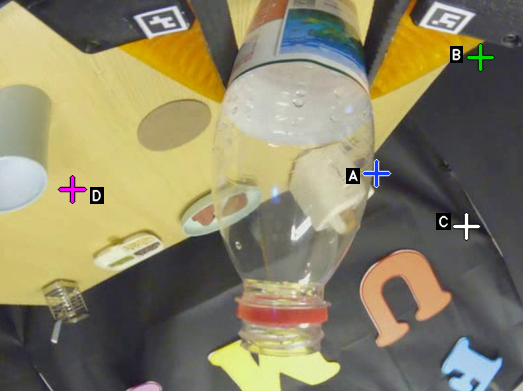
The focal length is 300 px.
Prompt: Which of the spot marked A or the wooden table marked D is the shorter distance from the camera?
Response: the wooden table marked D

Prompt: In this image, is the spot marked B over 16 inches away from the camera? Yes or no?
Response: yes

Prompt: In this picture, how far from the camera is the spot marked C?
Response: 33.9 inches

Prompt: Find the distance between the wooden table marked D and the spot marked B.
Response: 43.0 inches

